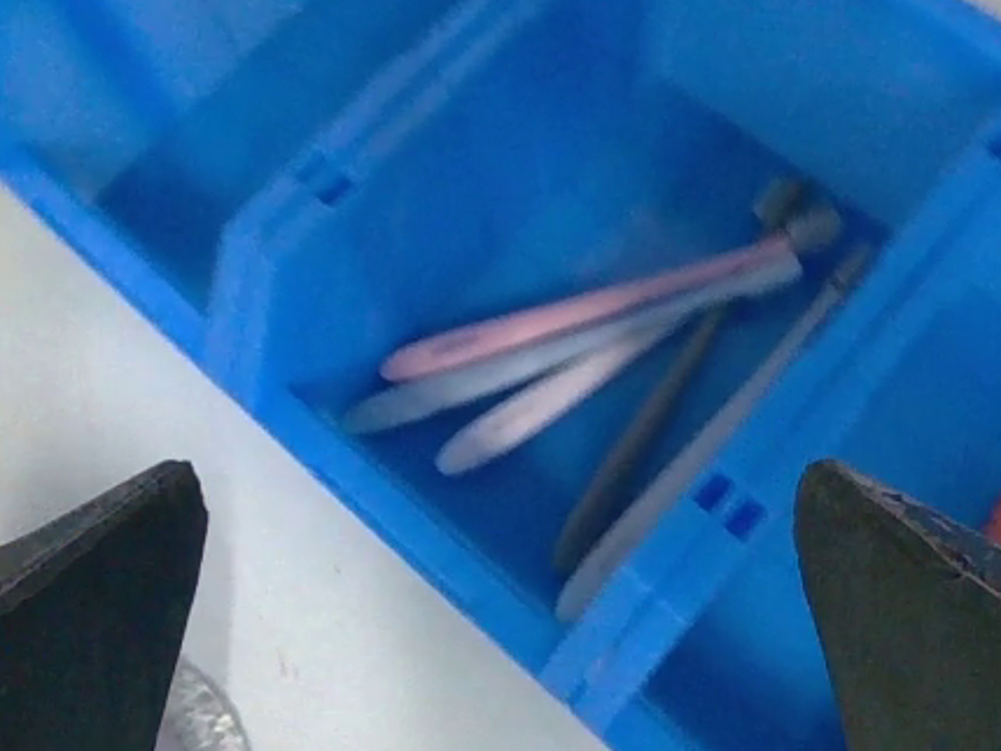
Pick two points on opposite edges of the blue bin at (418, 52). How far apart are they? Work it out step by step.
True span ≈ 23.4 cm
Edges: (458, 605), (986, 20)
Apparent span = √((986 − 458)² + (605 − 20)²) = 788 px
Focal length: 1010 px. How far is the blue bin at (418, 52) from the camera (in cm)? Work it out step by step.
Distance from the camera = focal length × true span / apparent span = 1010 × 23.4 / 788 = 30.0 cm
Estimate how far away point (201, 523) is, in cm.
15.0
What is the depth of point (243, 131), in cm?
43.6
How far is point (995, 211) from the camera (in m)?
0.275
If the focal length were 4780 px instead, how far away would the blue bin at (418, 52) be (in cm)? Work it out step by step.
Distance from the camera = focal length × true span / apparent span = 4780 × 23.4 / 788 = 141.9 cm
